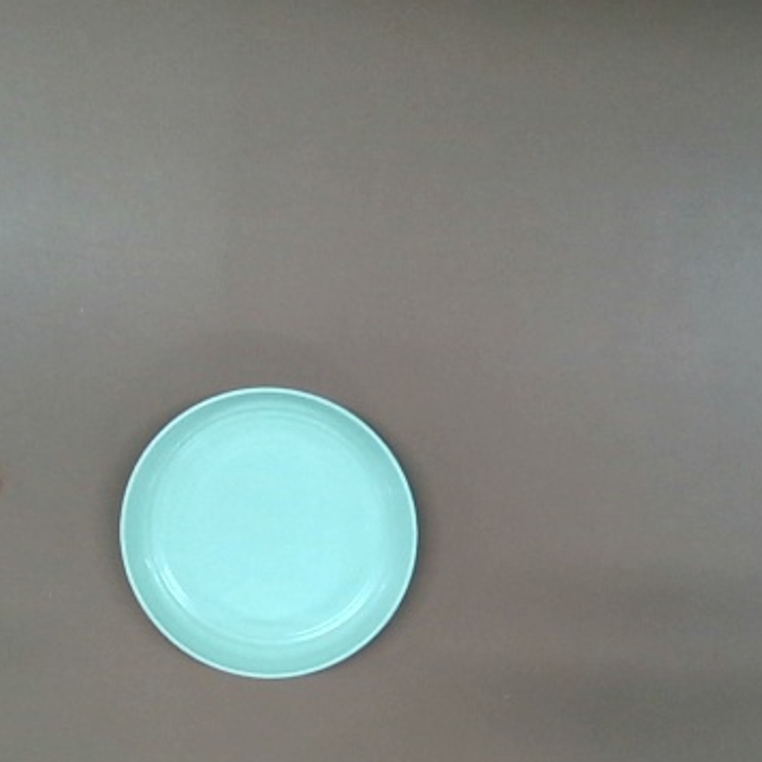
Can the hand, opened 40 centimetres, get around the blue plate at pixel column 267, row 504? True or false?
true
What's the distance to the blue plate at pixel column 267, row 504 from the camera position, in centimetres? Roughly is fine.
57 centimetres
